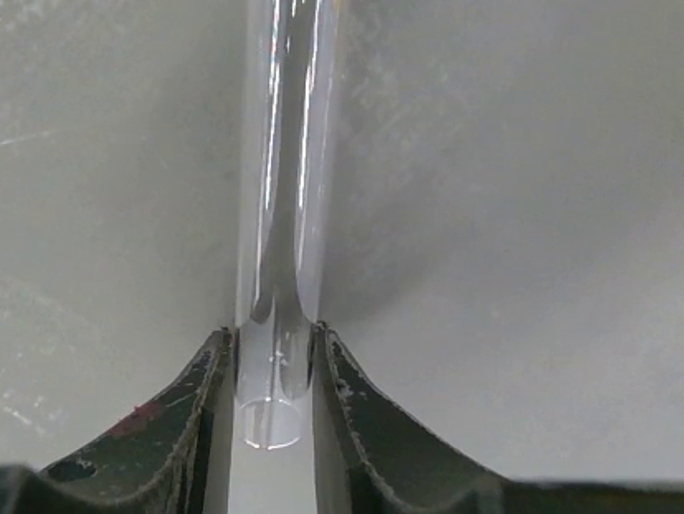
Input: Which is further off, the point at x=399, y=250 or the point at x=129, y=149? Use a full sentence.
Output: Of the point at x=399, y=250 and the point at x=129, y=149, the more distant from the viewpoint is the point at x=399, y=250.
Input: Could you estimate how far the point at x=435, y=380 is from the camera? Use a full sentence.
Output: The point at x=435, y=380 has a depth from the camera of 174 millimetres.
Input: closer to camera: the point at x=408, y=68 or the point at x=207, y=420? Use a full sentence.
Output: Out of the point at x=408, y=68 and the point at x=207, y=420, closest to the camera is the point at x=207, y=420.
